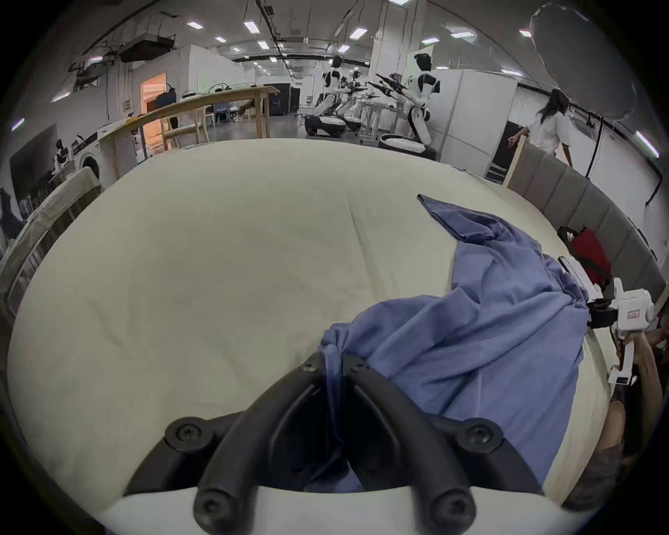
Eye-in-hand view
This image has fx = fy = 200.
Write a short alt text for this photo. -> A black gripper pinches a piece of blue cloth on a cream-covered surface, with white robots in the room behind.
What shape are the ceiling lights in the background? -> Most of the ceiling lights look like narrow rectangular strips.
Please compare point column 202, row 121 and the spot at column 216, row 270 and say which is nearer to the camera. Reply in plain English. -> The spot at column 216, row 270 is the nearer one.
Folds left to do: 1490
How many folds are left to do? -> There are 1490 folds left to do.
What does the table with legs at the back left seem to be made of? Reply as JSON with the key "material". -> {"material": "wood"}
